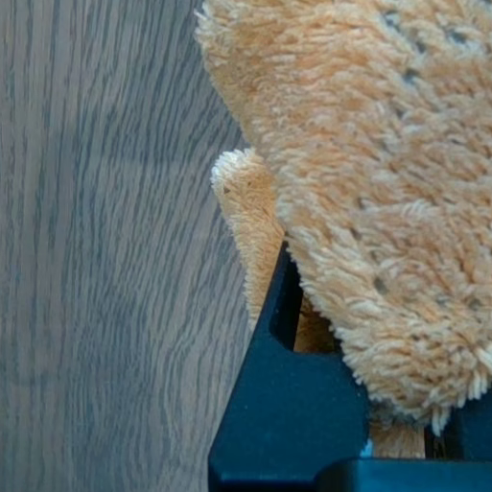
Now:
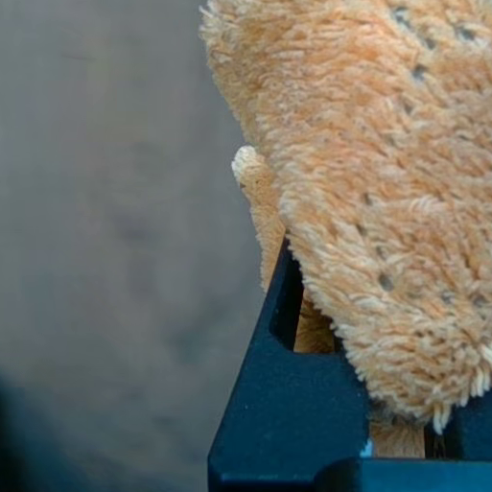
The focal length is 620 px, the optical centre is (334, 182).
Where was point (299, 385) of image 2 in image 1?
on the gripper
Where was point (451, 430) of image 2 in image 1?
on the gripper
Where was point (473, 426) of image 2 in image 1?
on the gripper
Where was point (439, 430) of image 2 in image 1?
on the gripper
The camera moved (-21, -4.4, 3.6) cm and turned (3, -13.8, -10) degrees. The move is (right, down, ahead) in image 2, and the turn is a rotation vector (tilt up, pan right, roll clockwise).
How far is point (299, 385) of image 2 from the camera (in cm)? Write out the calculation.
In image 1: it moves with the camera, so can't triangulate
Depth ≈ 7.9 cm
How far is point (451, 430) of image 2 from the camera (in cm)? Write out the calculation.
In image 1: it moves with the camera, so can't triangulate
Depth ≈ 7.7 cm
